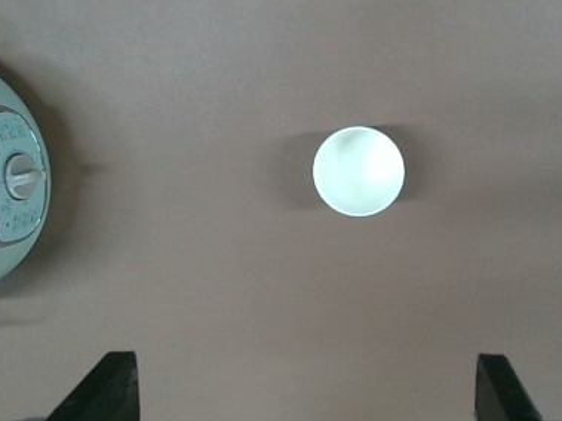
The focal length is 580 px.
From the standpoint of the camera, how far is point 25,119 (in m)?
0.55

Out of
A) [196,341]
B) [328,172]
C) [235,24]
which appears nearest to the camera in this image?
[328,172]

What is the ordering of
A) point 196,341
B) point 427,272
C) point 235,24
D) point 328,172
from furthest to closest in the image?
point 196,341, point 427,272, point 235,24, point 328,172

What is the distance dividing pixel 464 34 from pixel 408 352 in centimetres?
33.0

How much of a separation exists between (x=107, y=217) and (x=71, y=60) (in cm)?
16.1

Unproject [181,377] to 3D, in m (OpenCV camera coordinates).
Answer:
(-0.105, 0.179, 0.648)

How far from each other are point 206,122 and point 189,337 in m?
0.23

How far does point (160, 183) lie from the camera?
597 millimetres

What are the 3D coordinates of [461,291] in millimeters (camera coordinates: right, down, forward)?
(186, 83, 583)

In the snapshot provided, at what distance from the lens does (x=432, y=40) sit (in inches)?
20.67

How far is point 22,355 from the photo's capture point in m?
0.67

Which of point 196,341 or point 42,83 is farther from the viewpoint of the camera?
point 196,341

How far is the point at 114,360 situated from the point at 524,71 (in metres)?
0.49

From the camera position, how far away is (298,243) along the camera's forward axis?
1.947 ft

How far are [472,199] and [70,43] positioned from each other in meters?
0.42

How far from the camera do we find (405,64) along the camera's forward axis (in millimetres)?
534

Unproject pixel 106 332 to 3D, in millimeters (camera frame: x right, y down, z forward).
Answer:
(-185, 129, 647)

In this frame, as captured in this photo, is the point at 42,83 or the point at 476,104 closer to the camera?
the point at 476,104

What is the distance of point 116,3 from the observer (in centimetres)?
55.7

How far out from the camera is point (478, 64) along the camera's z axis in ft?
1.72

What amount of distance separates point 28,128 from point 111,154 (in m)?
0.08

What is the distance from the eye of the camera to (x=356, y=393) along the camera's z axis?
0.63 m

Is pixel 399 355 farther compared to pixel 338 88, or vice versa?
pixel 399 355
